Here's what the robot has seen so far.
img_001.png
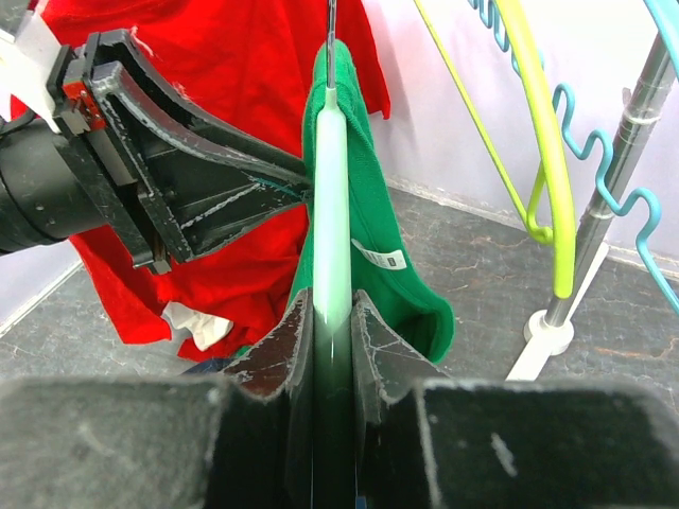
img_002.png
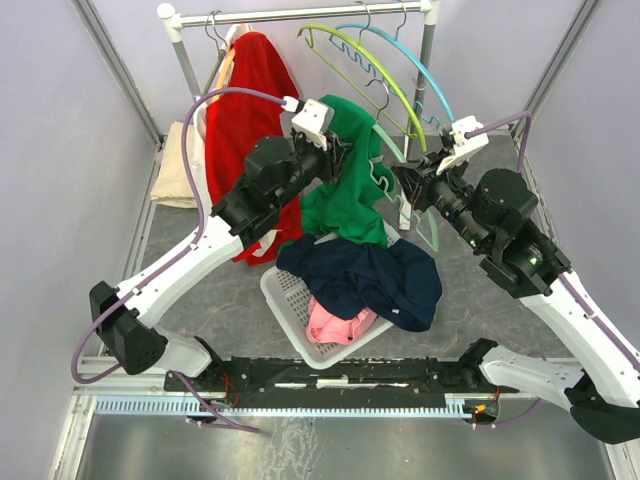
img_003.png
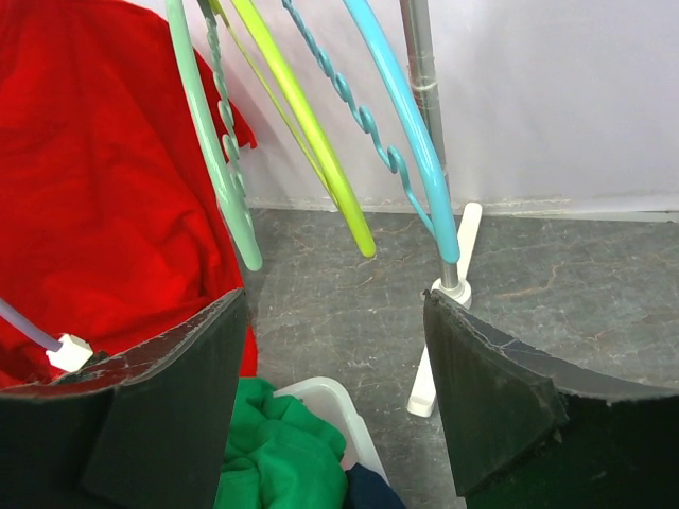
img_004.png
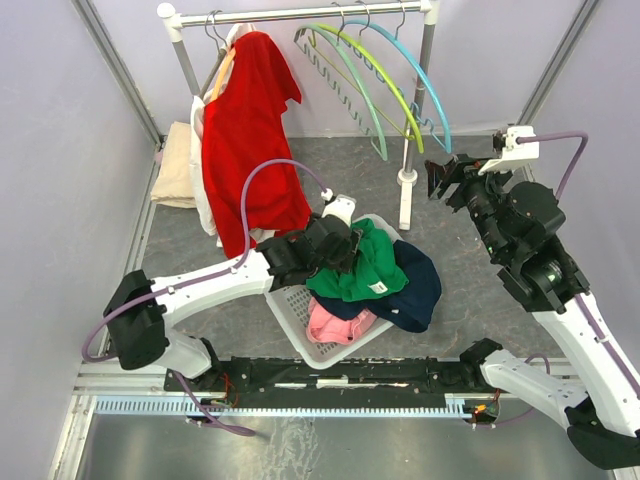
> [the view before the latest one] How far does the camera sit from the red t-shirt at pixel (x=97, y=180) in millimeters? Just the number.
490
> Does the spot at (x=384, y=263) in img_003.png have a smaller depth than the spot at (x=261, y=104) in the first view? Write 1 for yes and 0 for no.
0
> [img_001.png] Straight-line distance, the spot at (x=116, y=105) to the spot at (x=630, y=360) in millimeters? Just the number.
638
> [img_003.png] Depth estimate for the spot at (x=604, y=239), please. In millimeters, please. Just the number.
635
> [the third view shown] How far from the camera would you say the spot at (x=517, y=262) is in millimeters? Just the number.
638
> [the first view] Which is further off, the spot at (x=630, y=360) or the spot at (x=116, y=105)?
spot at (x=630, y=360)
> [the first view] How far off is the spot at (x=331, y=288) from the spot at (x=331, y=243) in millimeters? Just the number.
16
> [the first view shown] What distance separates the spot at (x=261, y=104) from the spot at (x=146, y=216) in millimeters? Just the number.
338
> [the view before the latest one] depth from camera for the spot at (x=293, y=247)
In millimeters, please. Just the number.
747
